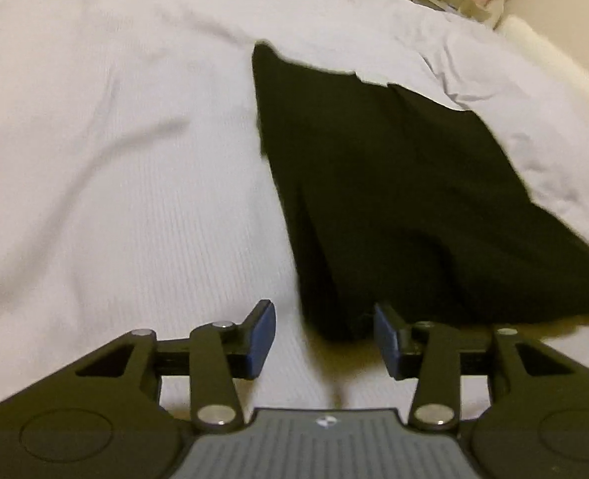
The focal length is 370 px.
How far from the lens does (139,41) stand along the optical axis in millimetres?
369

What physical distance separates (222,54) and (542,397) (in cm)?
48.0

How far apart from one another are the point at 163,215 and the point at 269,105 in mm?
171

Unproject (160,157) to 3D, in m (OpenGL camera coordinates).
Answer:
(-0.103, 0.061, -0.263)

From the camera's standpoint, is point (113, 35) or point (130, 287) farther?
point (113, 35)

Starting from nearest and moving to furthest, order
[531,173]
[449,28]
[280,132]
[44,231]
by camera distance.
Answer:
[44,231] → [280,132] → [531,173] → [449,28]

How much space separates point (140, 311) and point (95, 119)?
0.604 feet

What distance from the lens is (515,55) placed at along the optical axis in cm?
87.8

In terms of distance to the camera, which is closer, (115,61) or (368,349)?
(368,349)

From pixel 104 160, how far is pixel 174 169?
0.177 ft

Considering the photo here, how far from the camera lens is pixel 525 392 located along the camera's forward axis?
0.059 m

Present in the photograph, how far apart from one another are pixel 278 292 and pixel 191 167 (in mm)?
123

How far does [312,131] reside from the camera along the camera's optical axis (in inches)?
12.30

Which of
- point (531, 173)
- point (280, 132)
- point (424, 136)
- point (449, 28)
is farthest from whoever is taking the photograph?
point (449, 28)

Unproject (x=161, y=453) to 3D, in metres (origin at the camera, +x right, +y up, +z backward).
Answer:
(-0.023, -0.035, -0.050)

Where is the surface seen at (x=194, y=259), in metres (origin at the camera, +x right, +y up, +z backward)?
(-0.058, -0.012, -0.208)

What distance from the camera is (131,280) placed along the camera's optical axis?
18.4cm

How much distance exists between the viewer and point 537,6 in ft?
4.233

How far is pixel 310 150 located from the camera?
11.93 inches

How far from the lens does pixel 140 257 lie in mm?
196

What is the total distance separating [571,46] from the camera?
45.97 inches

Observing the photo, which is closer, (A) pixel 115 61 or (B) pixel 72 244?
(B) pixel 72 244

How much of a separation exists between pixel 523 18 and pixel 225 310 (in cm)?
206.6
